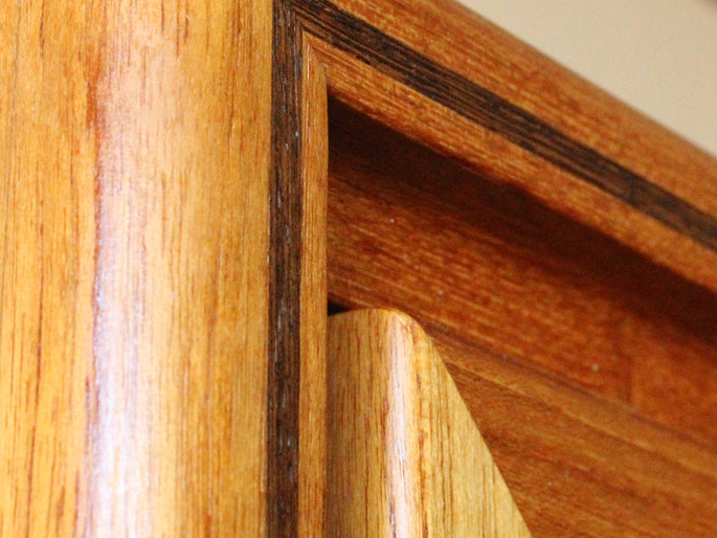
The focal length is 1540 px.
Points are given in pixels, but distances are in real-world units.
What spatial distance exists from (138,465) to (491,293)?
15 cm

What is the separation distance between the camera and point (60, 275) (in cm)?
27

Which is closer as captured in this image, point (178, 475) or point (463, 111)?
point (178, 475)

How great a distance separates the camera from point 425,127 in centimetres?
33

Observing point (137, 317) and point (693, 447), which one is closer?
point (137, 317)

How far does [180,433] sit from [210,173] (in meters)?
0.05

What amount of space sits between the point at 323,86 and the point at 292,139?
2cm

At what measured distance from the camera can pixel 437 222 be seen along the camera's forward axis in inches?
14.3

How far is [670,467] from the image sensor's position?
0.42m

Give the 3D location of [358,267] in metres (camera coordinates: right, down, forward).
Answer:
(0.00, 0.00, 0.34)

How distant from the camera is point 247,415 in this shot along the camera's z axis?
27cm

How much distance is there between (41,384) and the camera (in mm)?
262

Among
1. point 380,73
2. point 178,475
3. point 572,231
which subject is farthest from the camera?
point 572,231

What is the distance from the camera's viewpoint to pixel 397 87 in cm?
33

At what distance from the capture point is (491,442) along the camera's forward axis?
1.16 ft

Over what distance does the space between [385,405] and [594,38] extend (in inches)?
34.0

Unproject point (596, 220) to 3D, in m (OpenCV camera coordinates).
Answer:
(0.06, -0.01, 0.38)

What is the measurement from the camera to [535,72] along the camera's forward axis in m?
0.37

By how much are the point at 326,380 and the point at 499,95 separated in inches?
3.5

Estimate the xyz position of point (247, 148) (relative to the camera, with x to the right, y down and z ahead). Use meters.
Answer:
(-0.02, -0.02, 0.28)

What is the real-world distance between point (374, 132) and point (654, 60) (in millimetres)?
917

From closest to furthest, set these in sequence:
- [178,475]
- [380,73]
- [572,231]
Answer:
1. [178,475]
2. [380,73]
3. [572,231]

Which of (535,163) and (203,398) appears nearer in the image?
(203,398)
